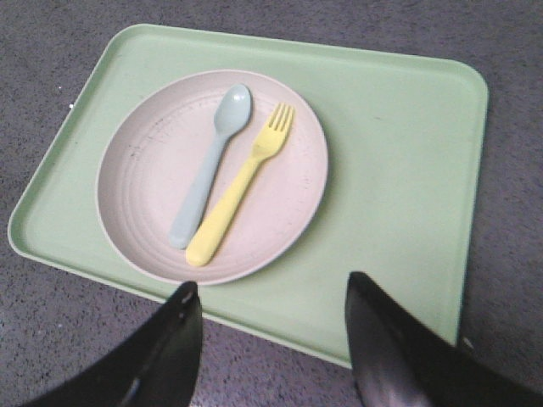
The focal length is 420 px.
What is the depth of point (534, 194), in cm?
32.0
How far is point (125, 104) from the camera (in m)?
0.425
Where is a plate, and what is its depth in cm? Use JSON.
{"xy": [280, 213], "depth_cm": 34.7}
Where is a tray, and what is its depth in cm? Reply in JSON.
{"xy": [407, 170], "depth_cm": 34.4}
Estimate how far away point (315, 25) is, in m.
0.429
